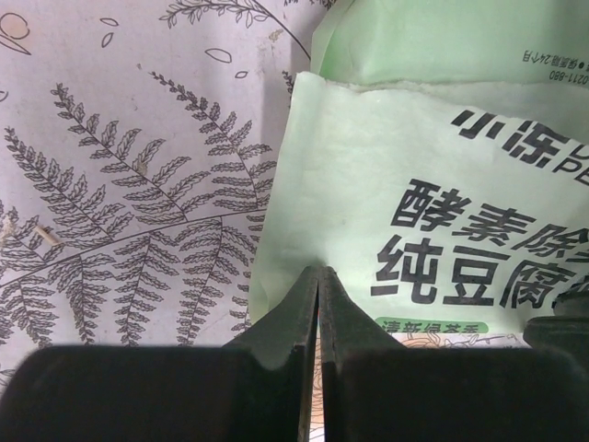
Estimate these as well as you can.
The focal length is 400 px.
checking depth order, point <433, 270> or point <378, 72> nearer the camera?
point <378, 72>

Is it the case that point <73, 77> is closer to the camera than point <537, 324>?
yes

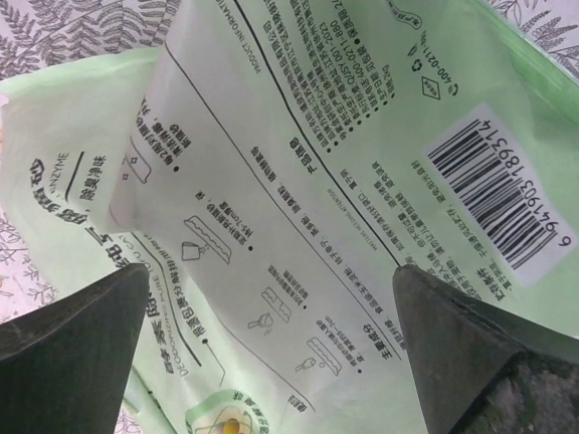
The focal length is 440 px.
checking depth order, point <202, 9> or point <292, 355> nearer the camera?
point <202, 9>

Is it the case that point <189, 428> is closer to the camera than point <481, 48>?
no

